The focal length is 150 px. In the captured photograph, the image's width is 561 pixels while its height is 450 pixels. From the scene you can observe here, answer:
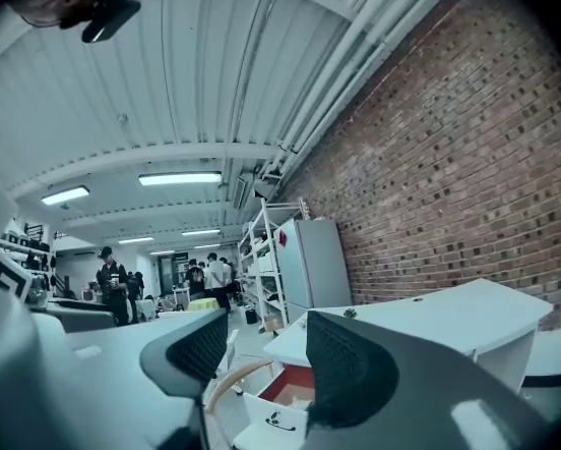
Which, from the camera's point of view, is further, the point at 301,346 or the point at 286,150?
the point at 286,150

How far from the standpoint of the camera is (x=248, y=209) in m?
3.632

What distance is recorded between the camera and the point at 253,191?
256.2cm

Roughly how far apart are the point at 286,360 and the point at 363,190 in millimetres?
1389

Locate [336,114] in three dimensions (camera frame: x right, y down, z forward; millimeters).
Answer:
(607, -1164, 1404)

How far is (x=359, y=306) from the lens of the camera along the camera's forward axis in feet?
2.758

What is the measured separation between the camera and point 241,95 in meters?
1.350

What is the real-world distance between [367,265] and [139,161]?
2873 millimetres

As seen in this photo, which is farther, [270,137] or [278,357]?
[270,137]

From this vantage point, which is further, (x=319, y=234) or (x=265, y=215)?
(x=265, y=215)

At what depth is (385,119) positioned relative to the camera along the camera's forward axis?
3.220 feet

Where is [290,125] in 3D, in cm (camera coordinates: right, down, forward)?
(14.5, -132.8, 187.9)

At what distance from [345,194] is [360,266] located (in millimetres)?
721

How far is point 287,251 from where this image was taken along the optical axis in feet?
4.967

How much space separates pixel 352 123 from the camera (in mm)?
1287

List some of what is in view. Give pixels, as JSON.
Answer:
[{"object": "brick wall", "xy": [469, 182]}, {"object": "drawer", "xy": [275, 427]}]

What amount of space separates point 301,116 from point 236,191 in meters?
1.898

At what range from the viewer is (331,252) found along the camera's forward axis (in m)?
1.457
